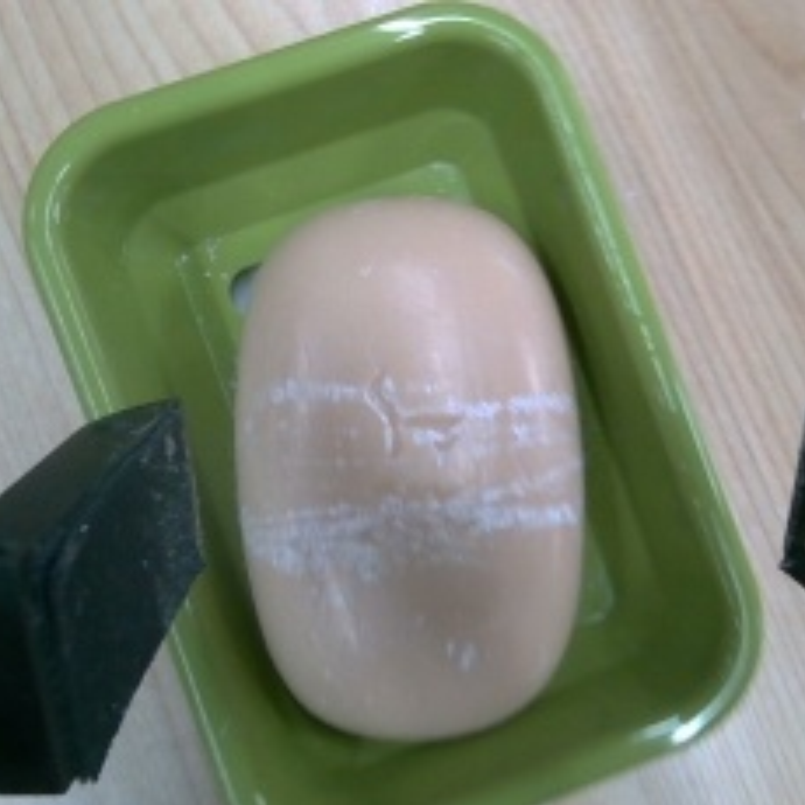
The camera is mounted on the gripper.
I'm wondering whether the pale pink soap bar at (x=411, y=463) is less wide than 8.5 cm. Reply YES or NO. YES.
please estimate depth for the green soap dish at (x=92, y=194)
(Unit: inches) Depth: 4.9 in.
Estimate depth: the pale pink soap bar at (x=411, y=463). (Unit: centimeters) It's roughly 11.2 cm from the lens.
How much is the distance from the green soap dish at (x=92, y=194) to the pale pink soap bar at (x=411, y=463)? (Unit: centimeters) The distance is about 7.0 cm.
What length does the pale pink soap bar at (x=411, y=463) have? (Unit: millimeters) It's 85 mm long.
